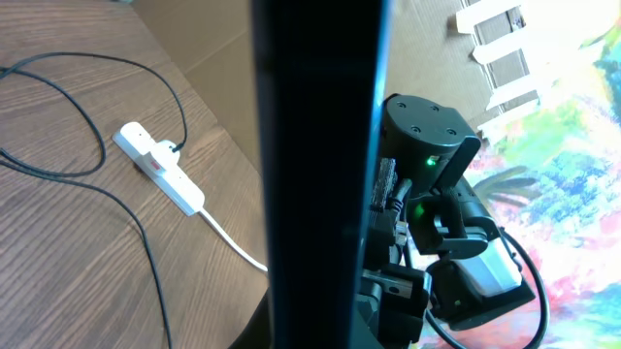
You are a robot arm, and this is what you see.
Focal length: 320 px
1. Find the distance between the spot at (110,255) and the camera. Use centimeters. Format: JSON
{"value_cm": 44.5}
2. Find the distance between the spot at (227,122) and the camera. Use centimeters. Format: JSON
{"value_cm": 95.1}
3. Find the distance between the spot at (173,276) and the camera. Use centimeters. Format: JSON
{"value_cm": 52.6}
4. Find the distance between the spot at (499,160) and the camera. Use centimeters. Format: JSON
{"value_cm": 101.7}
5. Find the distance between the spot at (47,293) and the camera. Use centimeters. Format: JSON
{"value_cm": 35.7}
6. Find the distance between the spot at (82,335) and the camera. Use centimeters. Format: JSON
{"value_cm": 36.8}
